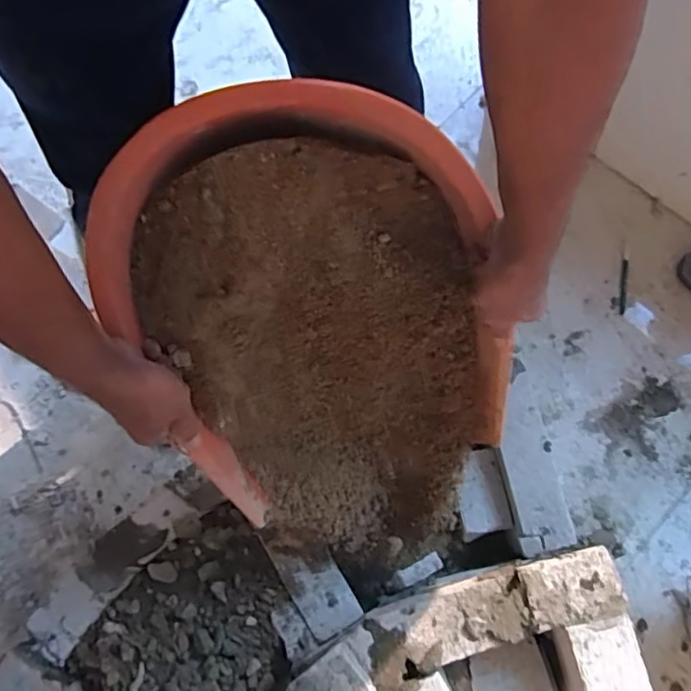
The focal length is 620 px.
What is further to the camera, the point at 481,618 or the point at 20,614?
the point at 20,614

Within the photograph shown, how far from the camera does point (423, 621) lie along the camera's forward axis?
2.333ft

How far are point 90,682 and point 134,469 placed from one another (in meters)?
0.339

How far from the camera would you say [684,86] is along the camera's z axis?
3.174 ft

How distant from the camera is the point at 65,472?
1.083 metres

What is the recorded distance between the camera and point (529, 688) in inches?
28.07

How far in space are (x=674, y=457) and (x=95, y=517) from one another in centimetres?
98.8

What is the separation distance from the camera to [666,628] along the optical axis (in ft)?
3.024

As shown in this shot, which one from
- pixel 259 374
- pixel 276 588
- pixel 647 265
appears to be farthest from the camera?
pixel 647 265

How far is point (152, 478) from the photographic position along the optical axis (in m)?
1.071

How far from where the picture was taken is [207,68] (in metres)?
1.361

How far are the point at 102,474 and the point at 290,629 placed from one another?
456mm

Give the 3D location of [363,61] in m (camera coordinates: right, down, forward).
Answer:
(0.019, -0.277, 0.620)

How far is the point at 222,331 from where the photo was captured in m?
0.607

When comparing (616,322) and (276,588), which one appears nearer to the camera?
(276,588)

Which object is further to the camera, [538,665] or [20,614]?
[20,614]

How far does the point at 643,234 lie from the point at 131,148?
38.26 inches

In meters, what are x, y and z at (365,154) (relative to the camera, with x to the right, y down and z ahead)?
(0.019, -0.175, 0.579)

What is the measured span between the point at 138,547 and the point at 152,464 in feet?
0.677

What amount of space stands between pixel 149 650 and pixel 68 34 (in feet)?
2.472

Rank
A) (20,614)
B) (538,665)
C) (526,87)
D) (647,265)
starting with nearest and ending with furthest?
(526,87), (538,665), (20,614), (647,265)

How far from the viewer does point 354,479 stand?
29.89 inches

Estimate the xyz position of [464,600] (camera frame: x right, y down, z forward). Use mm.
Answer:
(144, 308, 718)
